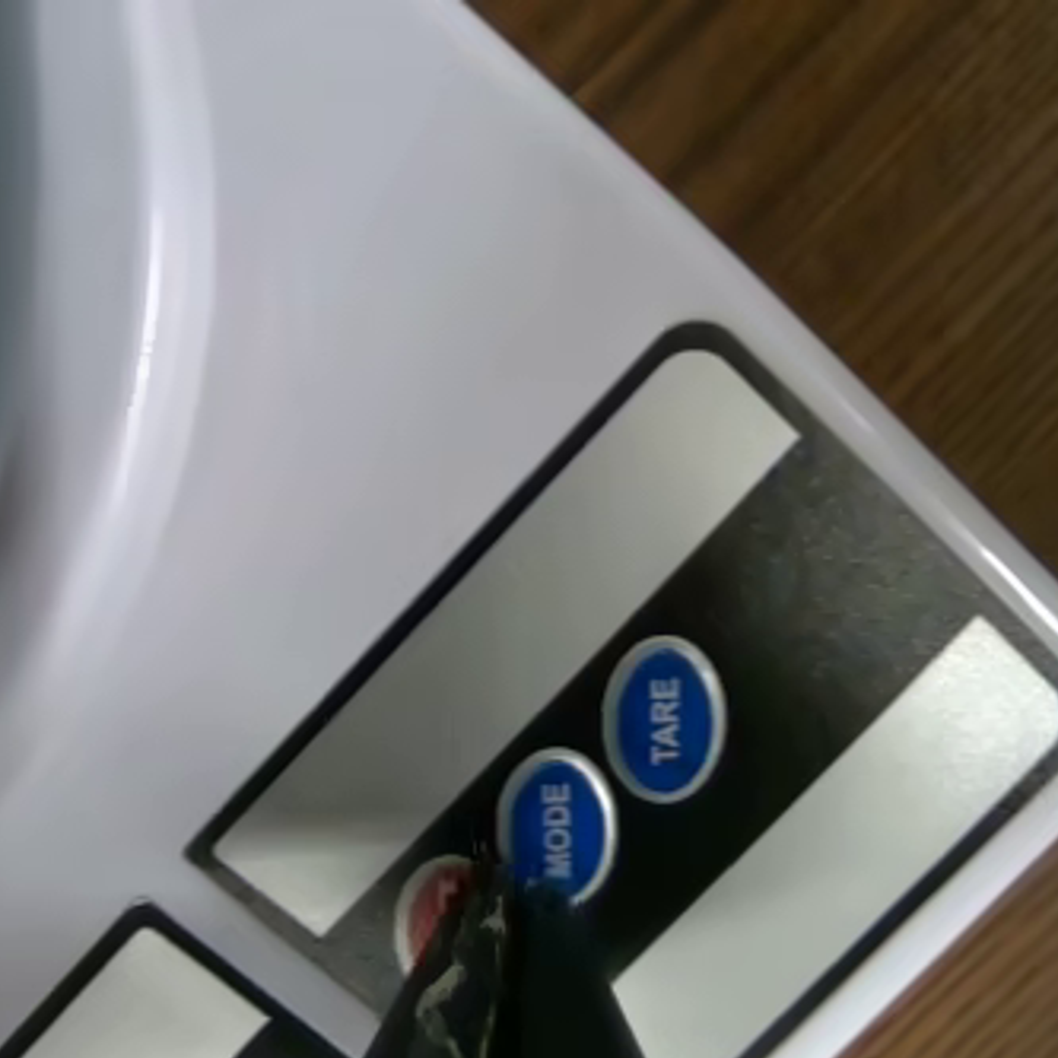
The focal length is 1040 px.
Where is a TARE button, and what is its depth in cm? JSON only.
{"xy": [662, 716], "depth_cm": 9.5}
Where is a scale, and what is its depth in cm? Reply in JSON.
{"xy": [468, 354], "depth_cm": 9.1}
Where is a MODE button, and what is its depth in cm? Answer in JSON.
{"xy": [557, 824], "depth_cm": 9.7}
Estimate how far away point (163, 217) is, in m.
0.091
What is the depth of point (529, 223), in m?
0.090
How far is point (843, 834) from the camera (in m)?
0.098
